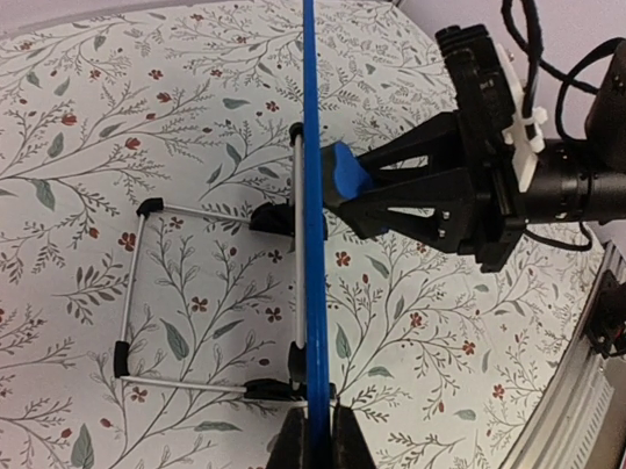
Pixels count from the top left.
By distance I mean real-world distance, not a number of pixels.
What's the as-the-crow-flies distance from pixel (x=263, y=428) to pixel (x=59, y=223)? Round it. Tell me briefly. My estimate is 0.23 metres.
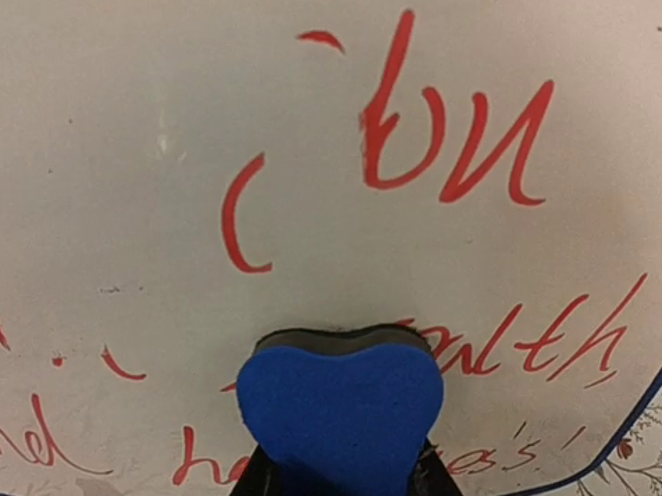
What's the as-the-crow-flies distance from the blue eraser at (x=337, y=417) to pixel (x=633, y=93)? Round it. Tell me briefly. My estimate is 0.08 metres.
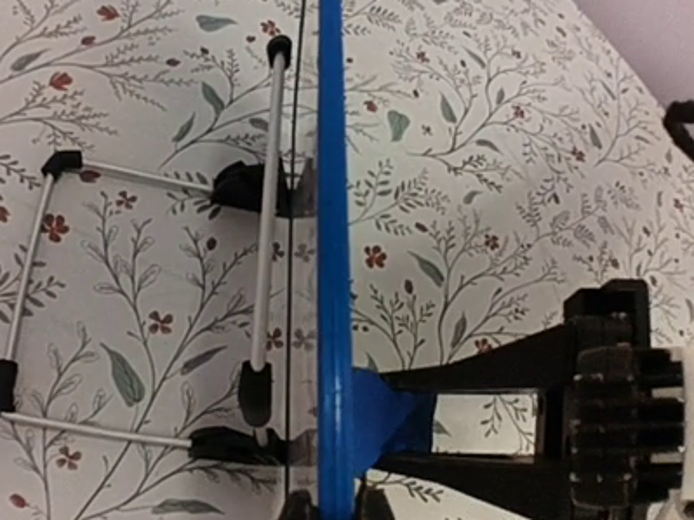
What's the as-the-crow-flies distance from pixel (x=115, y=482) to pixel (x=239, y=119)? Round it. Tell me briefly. My estimate is 0.24 metres.
